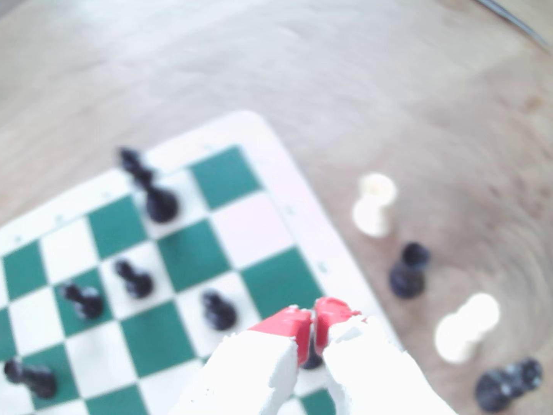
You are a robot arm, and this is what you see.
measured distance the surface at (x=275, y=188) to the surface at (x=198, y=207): 5 centimeters.
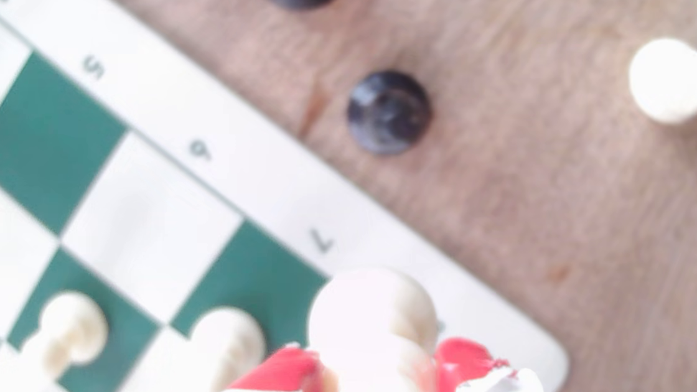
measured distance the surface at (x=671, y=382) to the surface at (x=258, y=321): 12 centimeters.
